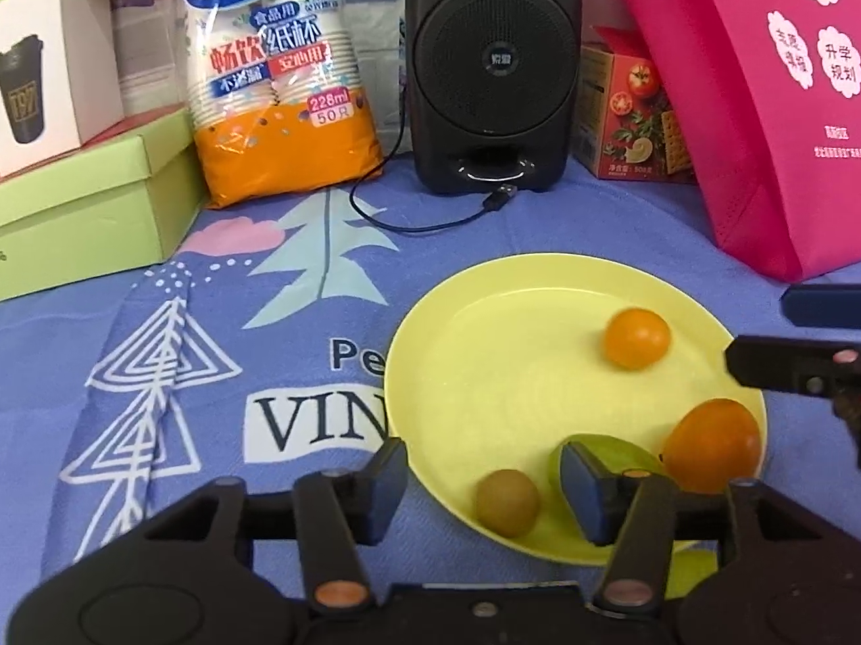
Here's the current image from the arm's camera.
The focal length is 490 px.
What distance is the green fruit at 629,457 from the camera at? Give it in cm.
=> 17.3 centimetres
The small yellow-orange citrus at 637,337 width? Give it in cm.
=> 3.4 centimetres
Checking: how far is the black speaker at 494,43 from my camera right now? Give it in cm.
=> 29.3 centimetres
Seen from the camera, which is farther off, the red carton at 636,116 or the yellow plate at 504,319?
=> the red carton
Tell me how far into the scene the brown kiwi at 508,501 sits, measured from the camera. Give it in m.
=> 0.169 metres
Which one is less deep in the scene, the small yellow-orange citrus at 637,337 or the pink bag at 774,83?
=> the small yellow-orange citrus
